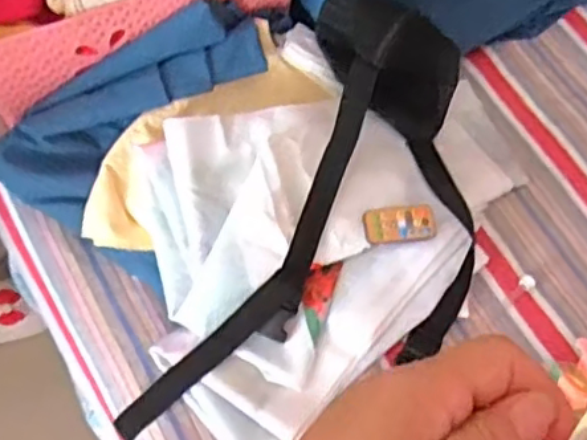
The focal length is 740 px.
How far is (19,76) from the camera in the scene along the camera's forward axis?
811 mm

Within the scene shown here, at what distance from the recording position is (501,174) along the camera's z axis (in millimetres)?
888

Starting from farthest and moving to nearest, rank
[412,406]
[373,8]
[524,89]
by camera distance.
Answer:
[524,89] > [373,8] > [412,406]

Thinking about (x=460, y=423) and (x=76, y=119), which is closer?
(x=460, y=423)

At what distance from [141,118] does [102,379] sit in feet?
0.960

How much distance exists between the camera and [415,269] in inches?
32.82

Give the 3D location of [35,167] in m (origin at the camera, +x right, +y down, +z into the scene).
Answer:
(-0.280, -0.057, 0.827)

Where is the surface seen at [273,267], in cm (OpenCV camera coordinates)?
(-2.0, 5.0, 79.0)

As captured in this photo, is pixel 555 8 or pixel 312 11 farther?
pixel 555 8

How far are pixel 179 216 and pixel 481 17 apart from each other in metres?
0.527

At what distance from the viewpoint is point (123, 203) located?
815mm

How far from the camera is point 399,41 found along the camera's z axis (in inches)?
35.46

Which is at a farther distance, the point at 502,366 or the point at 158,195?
the point at 158,195

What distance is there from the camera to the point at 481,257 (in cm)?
85.2

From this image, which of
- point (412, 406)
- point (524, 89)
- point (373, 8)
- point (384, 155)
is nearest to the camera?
point (412, 406)

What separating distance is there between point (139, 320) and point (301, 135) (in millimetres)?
278

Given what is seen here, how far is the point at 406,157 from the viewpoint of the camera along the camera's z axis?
2.948 ft

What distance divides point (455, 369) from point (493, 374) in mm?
15

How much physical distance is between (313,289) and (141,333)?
0.202 metres

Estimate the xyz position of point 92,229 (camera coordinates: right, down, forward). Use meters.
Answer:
(-0.213, 0.011, 0.802)

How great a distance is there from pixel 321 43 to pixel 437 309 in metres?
0.358

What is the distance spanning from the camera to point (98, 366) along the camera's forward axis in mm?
842

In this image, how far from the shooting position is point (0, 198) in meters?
0.920
